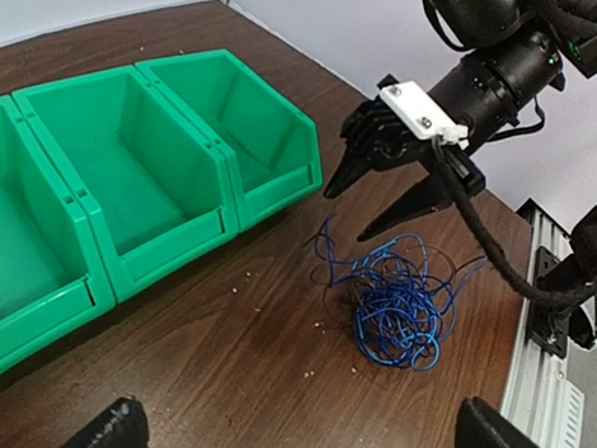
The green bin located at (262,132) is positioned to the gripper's left.
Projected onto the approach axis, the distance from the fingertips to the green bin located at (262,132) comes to 37.5 cm.
